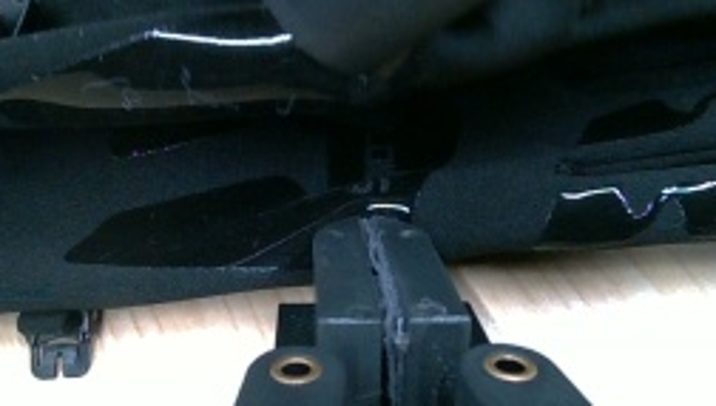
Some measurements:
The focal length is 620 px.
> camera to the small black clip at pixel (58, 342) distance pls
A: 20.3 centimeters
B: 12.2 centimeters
B
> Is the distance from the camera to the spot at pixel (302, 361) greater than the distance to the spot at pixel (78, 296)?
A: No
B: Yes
A
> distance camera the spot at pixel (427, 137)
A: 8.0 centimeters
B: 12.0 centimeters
B
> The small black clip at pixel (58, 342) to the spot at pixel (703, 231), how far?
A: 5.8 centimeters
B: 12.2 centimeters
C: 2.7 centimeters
B
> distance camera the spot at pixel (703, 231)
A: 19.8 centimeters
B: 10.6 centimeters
B
